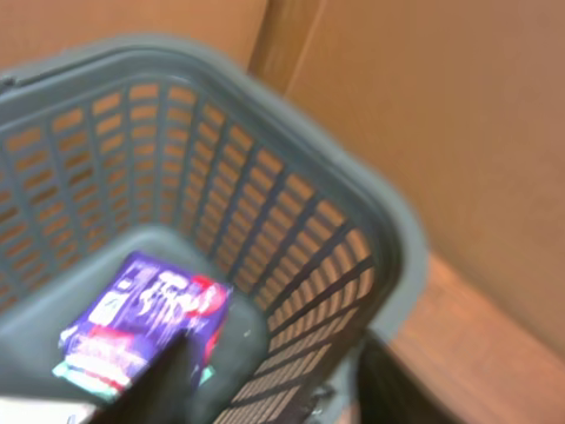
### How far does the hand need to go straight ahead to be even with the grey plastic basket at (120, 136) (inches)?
11.2 in

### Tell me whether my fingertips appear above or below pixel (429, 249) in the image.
Below

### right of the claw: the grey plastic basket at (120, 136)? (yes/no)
No

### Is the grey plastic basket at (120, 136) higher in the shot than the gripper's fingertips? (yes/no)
Yes

